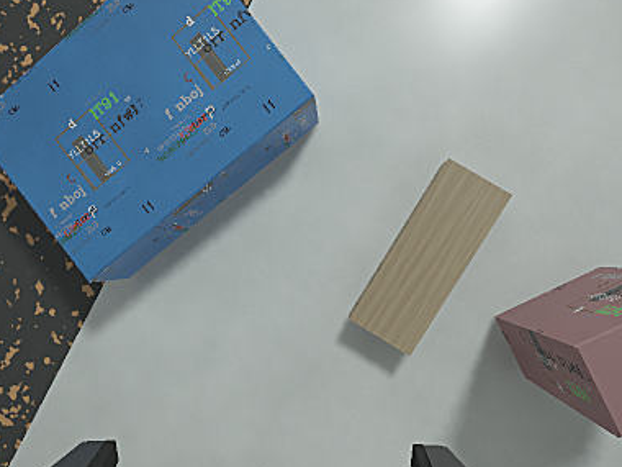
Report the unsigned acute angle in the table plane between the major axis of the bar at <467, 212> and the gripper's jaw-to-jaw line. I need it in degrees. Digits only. 59
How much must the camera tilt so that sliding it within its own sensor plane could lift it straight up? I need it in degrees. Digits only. 86
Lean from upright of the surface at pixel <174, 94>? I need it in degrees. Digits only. 90
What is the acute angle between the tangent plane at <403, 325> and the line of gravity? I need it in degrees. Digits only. 90
